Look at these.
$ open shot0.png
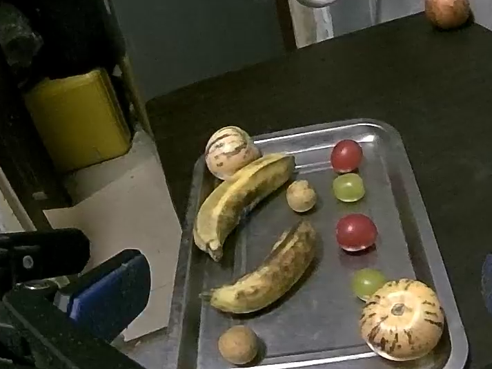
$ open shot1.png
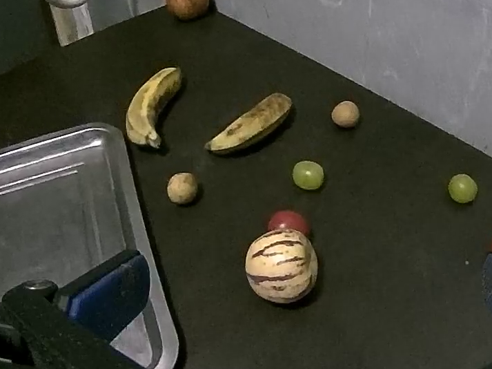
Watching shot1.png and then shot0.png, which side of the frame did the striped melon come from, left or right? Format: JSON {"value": "left"}
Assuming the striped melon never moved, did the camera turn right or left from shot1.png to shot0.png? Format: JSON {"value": "left"}
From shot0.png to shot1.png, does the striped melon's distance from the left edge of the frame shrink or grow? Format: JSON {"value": "shrink"}
